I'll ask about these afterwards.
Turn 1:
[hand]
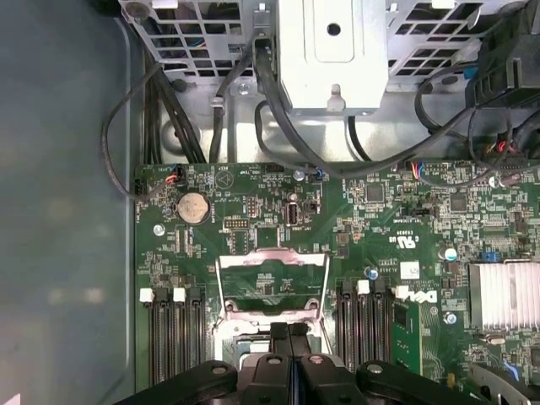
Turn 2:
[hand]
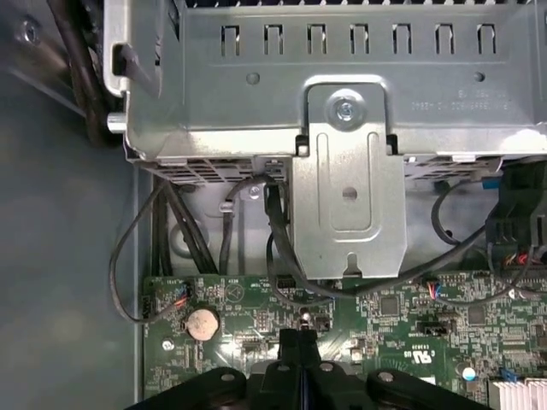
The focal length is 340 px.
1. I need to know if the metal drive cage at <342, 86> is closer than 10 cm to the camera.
No
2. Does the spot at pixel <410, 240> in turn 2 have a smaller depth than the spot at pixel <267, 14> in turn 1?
No
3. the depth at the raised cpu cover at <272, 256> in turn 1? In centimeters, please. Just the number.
22.2
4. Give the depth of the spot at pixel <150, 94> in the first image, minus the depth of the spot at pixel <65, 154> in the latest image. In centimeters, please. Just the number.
9.6
